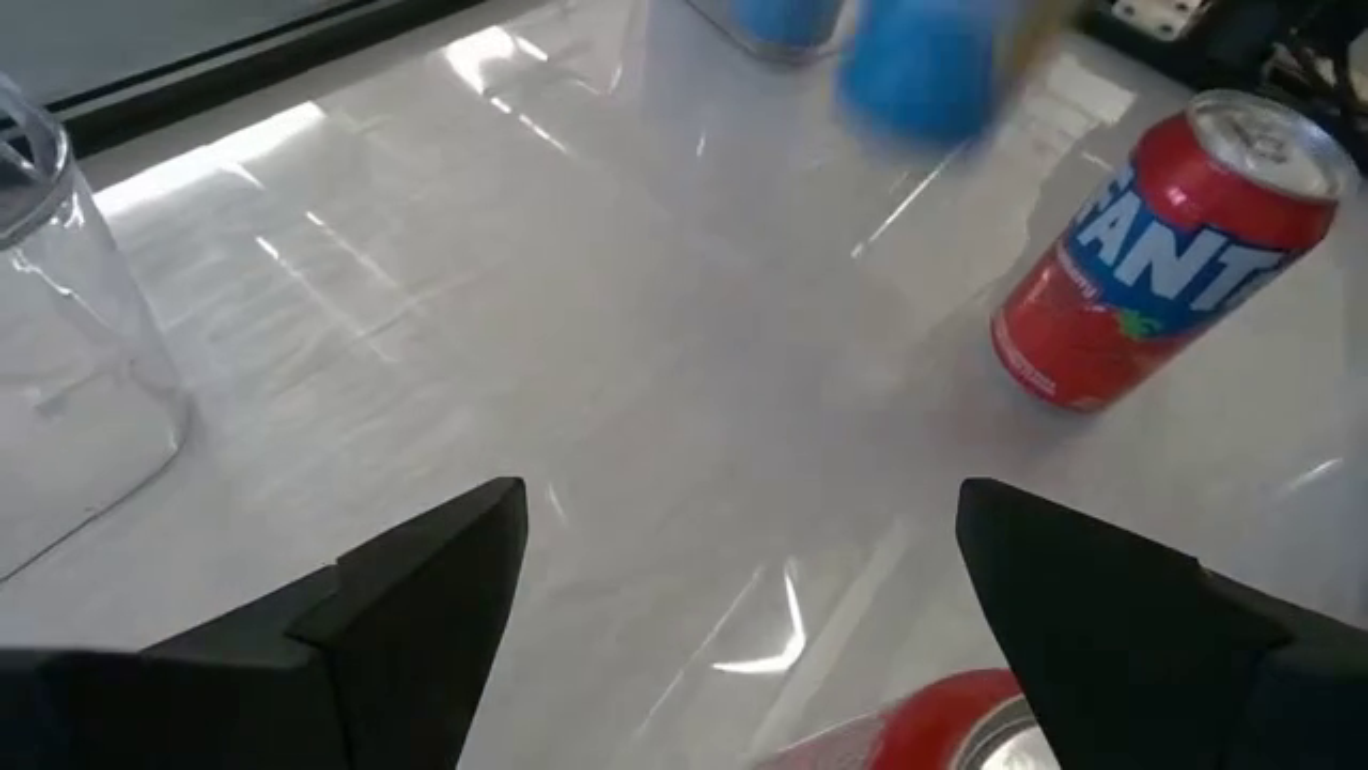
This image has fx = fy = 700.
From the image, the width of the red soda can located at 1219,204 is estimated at 6.1 centimeters.
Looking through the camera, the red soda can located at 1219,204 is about 21.6 centimeters away.
